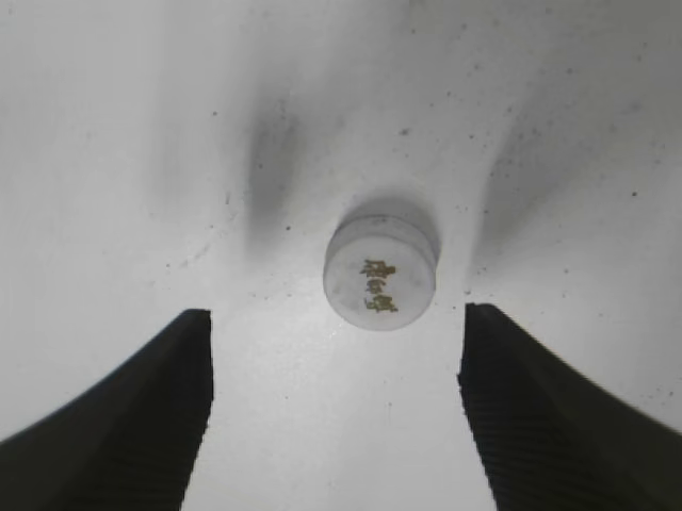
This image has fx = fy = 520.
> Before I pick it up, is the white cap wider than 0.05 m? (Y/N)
N
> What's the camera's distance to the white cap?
The depth is 0.129 m.
